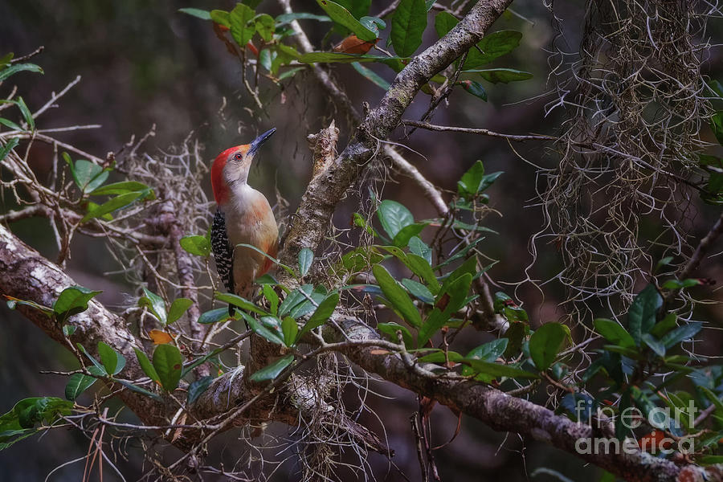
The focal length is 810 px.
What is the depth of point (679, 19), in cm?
77.7
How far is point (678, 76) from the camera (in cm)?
77.2
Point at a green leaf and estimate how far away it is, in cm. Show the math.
Location: (341, 58)
Endpoints: (299, 57), (401, 59)
Size in pixels = sqrt((401 - 299)^2 + (59 - 57)^2) = 102 px
Actual size ≈ 9.8 cm
Depth = focal length * actual size / size in pixels = 810 * 9.8 / 102 = 77.8 cm
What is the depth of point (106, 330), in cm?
93.4
